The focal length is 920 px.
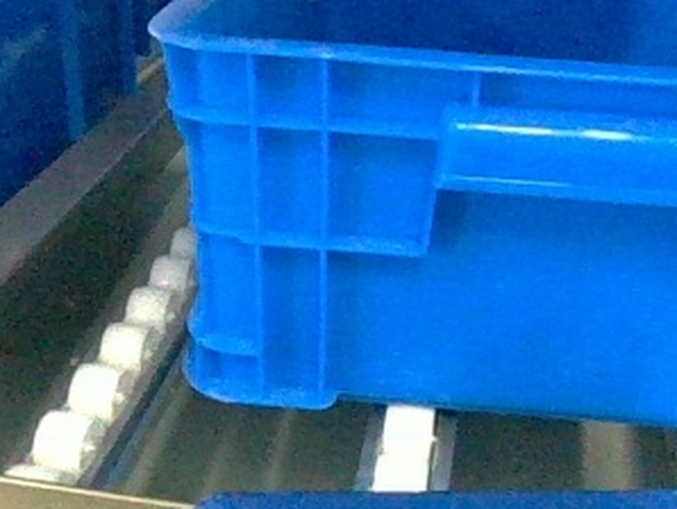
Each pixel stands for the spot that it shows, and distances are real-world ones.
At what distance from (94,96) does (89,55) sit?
0.03 meters

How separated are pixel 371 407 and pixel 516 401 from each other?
0.223 ft

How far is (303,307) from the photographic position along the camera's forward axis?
37.5cm

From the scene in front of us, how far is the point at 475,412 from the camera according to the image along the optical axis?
427 millimetres

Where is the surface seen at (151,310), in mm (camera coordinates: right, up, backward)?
(-100, -31, -490)

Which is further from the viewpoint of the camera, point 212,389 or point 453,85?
point 212,389

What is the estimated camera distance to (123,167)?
61.5cm

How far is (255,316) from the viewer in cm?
38.1

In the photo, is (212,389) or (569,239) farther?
(212,389)

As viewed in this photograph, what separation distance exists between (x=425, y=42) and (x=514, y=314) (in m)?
0.43

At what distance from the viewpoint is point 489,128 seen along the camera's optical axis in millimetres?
313

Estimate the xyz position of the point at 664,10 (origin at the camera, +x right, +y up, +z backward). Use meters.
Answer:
(0.252, 0.188, -0.716)

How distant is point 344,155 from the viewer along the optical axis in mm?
338

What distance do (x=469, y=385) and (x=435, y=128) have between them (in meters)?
0.12

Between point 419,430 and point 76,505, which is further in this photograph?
point 419,430

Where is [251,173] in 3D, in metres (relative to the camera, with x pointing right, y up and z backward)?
(-0.032, 0.029, -0.344)

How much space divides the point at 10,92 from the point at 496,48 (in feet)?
1.24

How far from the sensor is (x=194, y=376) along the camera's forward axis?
1.319 ft

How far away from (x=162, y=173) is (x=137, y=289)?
182 millimetres

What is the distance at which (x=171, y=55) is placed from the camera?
13.18 inches

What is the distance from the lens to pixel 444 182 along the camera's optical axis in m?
0.32
